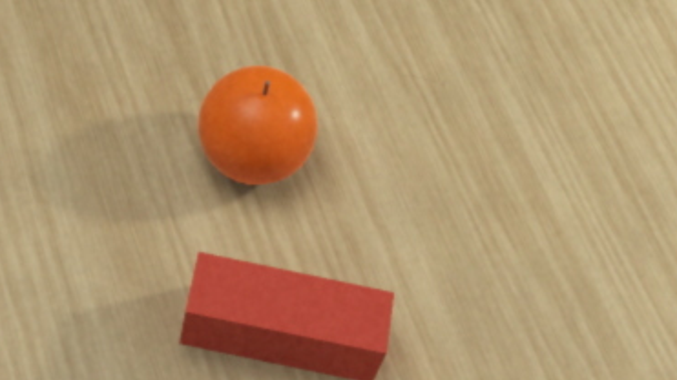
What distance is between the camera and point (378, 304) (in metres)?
0.698

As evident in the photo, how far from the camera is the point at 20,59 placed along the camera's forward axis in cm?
77.9

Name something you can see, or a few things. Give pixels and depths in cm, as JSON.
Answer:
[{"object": "block", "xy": [287, 318], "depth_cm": 68.5}]

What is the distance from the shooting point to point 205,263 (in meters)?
0.692

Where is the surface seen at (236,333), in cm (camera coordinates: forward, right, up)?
(68.9, -4.9, -6.9)

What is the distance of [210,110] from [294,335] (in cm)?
12.7

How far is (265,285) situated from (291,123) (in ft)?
0.286

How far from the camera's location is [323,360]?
701 mm

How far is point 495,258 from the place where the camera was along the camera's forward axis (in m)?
0.766

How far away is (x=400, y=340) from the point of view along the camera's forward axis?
0.731m

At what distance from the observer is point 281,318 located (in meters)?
0.684

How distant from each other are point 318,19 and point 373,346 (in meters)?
0.228

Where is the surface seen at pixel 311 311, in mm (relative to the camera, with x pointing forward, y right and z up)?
(689, -13, -59)

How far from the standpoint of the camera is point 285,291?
692 millimetres
